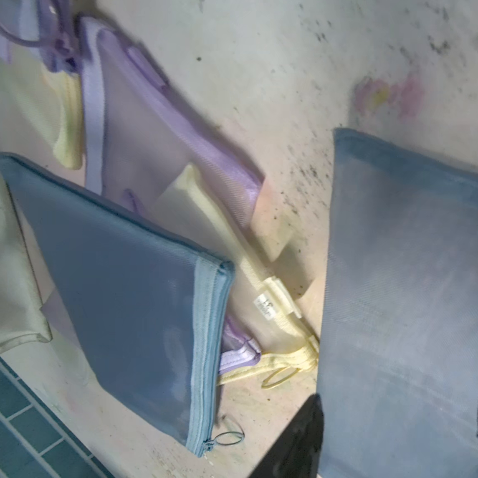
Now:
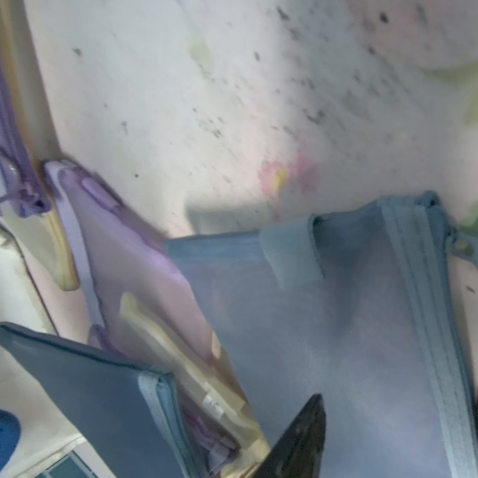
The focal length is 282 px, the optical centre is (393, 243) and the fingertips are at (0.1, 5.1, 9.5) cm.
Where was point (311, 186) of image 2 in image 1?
[411, 112]
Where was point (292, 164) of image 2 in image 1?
[397, 87]
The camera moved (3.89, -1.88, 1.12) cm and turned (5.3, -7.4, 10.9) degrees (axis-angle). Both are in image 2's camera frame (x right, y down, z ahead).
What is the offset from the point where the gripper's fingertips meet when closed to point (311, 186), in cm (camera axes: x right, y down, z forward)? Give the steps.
In image 1: (411, 112)
Lens distortion: small
Without the rotation = (411, 112) rotated by (-5.3, 7.4, -10.9) degrees = (424, 137)
Shift in x = 424 - 311 = 113 px
Pixels from centre = 424 - 393 = 31 px
Depth = (focal length * move right - pixels from centre * move ahead) / shift = (282 * 3.89 - 31 * 1.12) / 113 = (1096.98 - 34.72) / 113 = 1062.26 / 113 = 9.4 cm
Right of the camera = (x - centre x) * depth / focal length = (311 - 393) * 9.4 / 282 = -2.7 cm
Down from the camera = (y - centre y) * depth / focal length = (186 - 243) * 9.4 / 282 = -1.9 cm
From the fingertips = (right, down, depth) - fingertips = (-2.7, -1.9, 9.4) - (0.1, 5.1, 9.5) = (-2.8, -7.0, -0.1) cm
Between the fingers? no
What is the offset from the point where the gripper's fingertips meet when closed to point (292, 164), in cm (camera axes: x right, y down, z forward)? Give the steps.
In image 1: (397, 87)
Lens distortion: small
Without the rotation = (397, 87) rotated by (-5.3, 7.4, -10.9) degrees = (406, 117)
Shift in x = 406 - 292 = 114 px
Pixels from centre = 406 - 393 = 13 px
Depth = (focal length * move right - pixels from centre * move ahead) / shift = (282 * 3.89 - 13 * 1.12) / 114 = (1096.98 - 14.56) / 114 = 1082.42 / 114 = 9.5 cm
Right of the camera: about -3.4 cm
Down from the camera: about -2.5 cm
From the fingertips = (right, down, depth) - fingertips = (-3.4, -2.5, 9.5) - (0.1, 5.1, 9.5) = (-3.5, -7.6, 0.0) cm
Between the fingers? no
